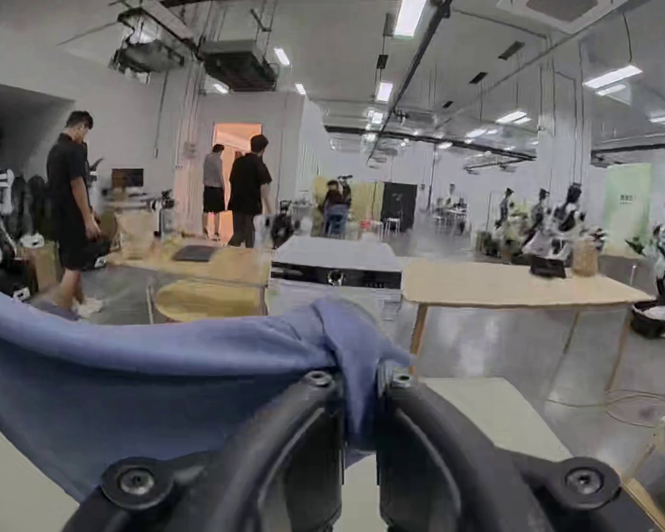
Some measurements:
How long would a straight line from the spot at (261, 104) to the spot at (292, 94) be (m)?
That's roughly 0.70 m.

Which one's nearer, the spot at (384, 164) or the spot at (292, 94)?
The spot at (292, 94) is nearer the lens.

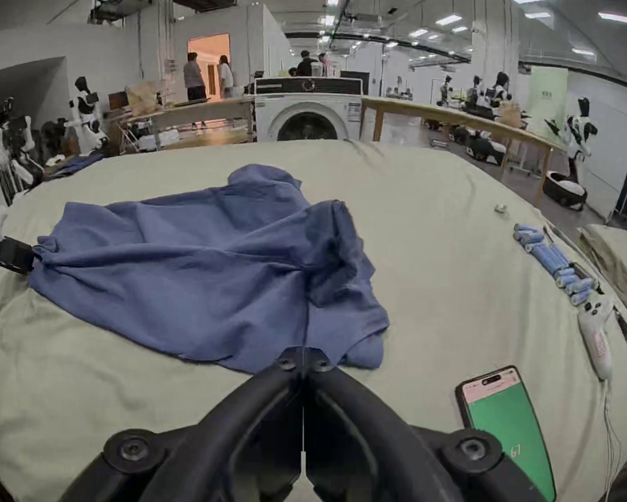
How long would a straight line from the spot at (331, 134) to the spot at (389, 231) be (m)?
That's roughly 1.12 m.

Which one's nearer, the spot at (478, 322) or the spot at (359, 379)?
The spot at (359, 379) is nearer the lens.

